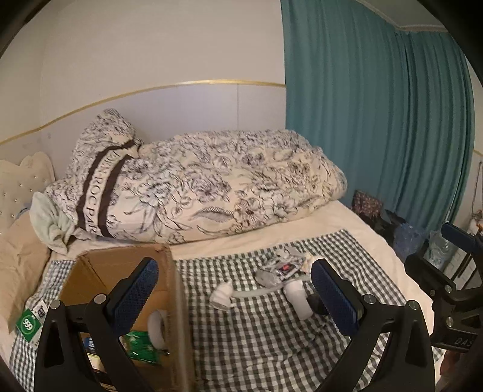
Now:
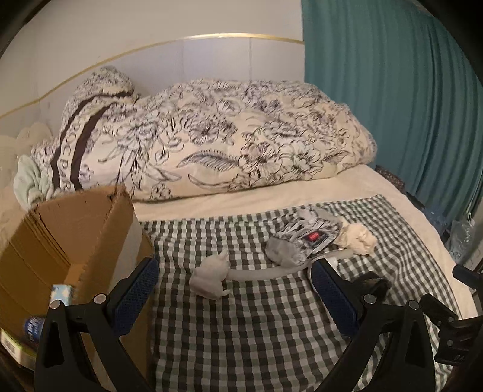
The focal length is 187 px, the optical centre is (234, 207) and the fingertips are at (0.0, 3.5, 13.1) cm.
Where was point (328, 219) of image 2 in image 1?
[296, 255]
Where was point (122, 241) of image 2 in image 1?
[175, 283]
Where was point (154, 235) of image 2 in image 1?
[178, 271]
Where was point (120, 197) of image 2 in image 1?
[167, 252]
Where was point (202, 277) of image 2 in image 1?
[218, 296]
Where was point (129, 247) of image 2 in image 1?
[177, 285]
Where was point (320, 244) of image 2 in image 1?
[290, 272]
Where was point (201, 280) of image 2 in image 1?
[218, 298]
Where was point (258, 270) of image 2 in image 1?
[251, 290]
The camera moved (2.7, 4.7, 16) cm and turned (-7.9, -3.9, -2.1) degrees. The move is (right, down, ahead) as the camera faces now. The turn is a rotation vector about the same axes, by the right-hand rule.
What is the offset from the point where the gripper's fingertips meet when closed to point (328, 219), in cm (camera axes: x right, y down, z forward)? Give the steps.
Match in image 1: (296, 255)
Lens distortion: too large to triangulate
Depth ≈ 27.9 cm
Right of the camera ≈ 15.6 cm
Down from the camera ≈ 2.0 cm
Offset = (right, down, depth) - fingertips = (15.6, 2.0, 27.9) - (0.0, 3.5, 13.1) = (15.6, -1.5, 14.8) cm
Is that point where the fingertips would close? no
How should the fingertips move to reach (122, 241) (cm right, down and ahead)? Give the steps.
Match in image 1: (175, 283)
Lens distortion: too large to triangulate
Depth ≈ 16.4 cm
Right of the camera ≈ -11.5 cm
Down from the camera ≈ 3.6 cm
Offset = (right, down, depth) - fingertips = (-11.5, 3.6, 16.4) - (0.0, 3.5, 13.1) = (-11.5, 0.1, 3.3) cm
Is that point where the fingertips would close? no
